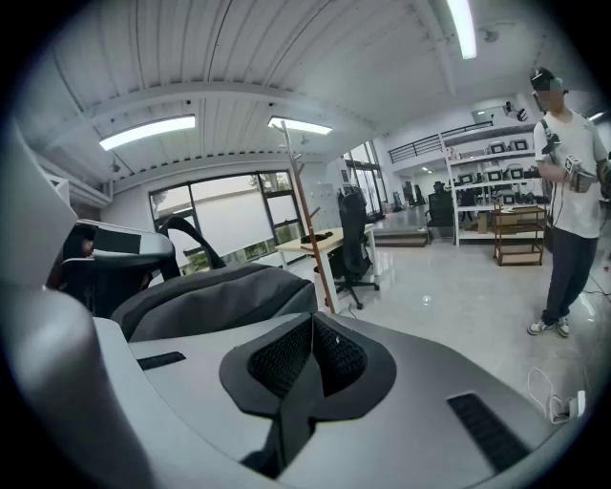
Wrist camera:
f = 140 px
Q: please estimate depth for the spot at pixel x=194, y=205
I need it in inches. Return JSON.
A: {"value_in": 91.4}
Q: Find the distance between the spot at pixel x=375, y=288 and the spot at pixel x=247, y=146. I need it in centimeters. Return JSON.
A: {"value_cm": 316.9}
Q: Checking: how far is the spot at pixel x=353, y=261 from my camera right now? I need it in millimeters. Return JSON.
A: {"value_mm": 1242}
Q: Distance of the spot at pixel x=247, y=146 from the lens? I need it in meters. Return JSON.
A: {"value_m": 2.336}
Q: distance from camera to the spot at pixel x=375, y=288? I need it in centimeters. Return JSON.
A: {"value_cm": 145.9}
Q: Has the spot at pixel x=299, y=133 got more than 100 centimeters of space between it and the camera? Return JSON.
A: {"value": true}
